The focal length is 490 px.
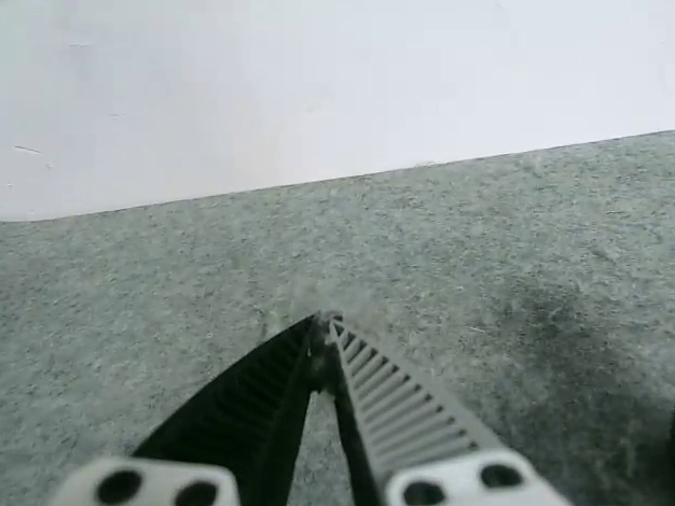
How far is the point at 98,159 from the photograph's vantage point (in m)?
0.46

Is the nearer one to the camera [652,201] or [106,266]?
[652,201]

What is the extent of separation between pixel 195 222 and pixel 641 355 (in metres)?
0.34

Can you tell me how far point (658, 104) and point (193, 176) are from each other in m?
0.42

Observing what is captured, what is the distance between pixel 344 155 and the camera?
1.483 ft

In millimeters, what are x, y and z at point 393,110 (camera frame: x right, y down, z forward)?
(48, -125, 425)

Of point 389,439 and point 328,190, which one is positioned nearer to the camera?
point 389,439

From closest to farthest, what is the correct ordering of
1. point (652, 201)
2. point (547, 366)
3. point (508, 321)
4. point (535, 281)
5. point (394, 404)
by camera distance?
point (394, 404), point (547, 366), point (508, 321), point (535, 281), point (652, 201)

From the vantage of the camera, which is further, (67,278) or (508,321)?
(67,278)

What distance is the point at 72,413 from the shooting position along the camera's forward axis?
26.7cm

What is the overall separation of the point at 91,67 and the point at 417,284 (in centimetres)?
33.2

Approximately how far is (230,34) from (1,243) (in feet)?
0.93

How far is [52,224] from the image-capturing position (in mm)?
463

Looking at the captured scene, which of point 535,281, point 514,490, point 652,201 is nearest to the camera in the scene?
point 514,490

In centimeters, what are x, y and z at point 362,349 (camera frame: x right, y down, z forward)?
(0.6, 2.4, 12.2)

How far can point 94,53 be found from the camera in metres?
0.41

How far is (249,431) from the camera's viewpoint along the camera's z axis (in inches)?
3.58

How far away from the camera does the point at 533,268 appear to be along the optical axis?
0.30 m

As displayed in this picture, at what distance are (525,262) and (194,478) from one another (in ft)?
0.91

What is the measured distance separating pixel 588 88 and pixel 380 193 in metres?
0.19

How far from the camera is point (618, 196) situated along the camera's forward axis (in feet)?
1.16

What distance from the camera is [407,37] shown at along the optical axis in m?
0.39

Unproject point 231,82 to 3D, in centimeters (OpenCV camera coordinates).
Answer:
(-9.0, -14.6, 41.6)
